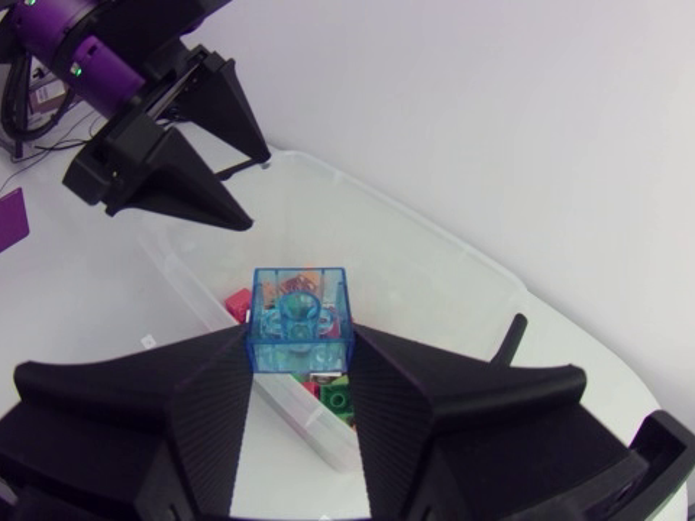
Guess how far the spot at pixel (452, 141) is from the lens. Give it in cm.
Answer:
about 48.3 centimeters
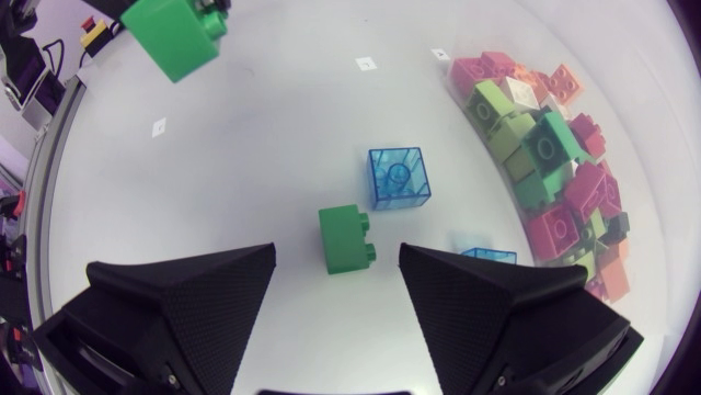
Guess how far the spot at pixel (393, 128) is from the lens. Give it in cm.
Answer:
about 17.6 centimeters
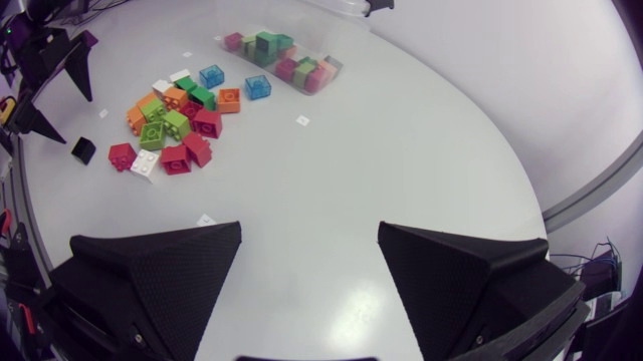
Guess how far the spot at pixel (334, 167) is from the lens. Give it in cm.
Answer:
about 30.2 centimeters
